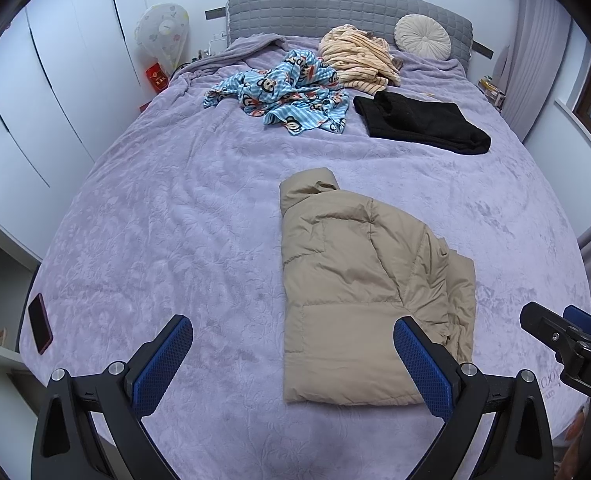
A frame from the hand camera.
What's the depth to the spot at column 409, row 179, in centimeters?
About 53.8 cm
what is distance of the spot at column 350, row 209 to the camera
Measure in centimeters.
About 33.9 cm
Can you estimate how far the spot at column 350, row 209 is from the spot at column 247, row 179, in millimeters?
About 287 mm
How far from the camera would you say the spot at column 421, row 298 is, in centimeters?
About 28.8 cm
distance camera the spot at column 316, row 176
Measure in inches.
About 15.2 in
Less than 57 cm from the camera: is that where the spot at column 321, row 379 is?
Yes
